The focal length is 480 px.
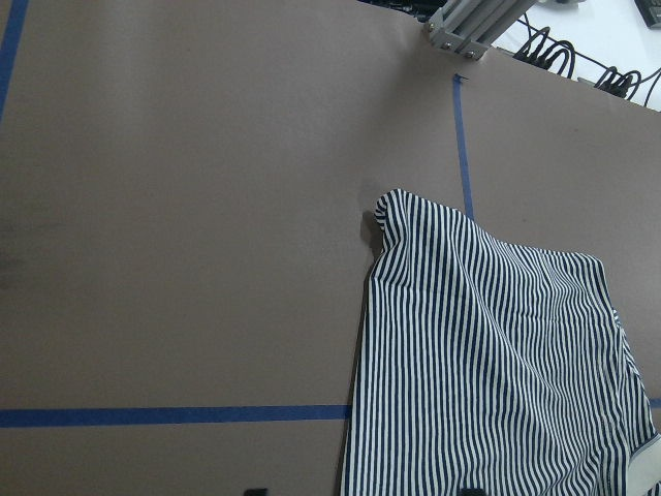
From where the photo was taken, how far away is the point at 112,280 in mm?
320

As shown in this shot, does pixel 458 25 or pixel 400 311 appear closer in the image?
pixel 400 311

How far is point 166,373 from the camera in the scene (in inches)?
12.50

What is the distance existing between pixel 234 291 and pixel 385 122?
0.744 ft

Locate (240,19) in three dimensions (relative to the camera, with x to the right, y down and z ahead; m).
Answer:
(-0.081, -0.207, 0.428)

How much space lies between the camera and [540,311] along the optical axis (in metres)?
0.467

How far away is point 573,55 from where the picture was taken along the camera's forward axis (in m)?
0.669

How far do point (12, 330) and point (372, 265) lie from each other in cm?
26.0

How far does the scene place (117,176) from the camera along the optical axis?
0.342m

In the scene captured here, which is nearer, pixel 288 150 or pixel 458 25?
pixel 288 150

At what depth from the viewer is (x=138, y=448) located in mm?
298

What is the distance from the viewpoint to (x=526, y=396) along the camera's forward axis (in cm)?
42.8

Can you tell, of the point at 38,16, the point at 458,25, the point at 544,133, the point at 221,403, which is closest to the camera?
the point at 221,403

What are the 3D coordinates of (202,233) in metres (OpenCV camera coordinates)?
(-0.095, -0.013, 0.356)

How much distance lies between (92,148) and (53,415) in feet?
0.589

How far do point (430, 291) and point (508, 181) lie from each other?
0.177 meters

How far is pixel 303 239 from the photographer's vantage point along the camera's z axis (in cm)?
38.9

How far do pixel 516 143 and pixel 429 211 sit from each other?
0.183m

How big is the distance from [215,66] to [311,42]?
103 millimetres

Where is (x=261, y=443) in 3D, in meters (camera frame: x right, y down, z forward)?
(-0.047, 0.132, 0.329)

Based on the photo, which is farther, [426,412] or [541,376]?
[541,376]

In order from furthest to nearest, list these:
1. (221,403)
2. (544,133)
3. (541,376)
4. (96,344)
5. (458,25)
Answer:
(544,133), (458,25), (541,376), (221,403), (96,344)

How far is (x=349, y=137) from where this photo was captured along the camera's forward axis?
1.443ft
